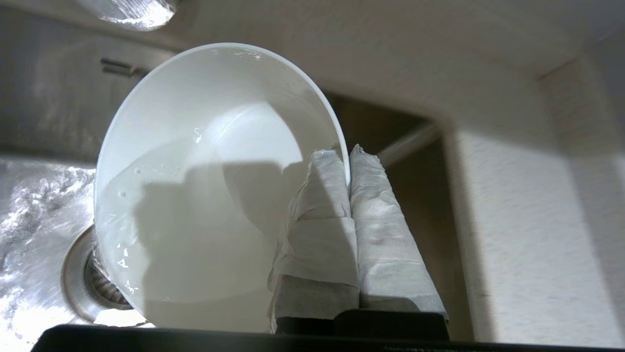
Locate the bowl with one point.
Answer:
[205, 171]

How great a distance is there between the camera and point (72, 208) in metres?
0.33

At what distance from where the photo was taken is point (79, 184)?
341mm

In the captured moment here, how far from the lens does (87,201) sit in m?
0.34
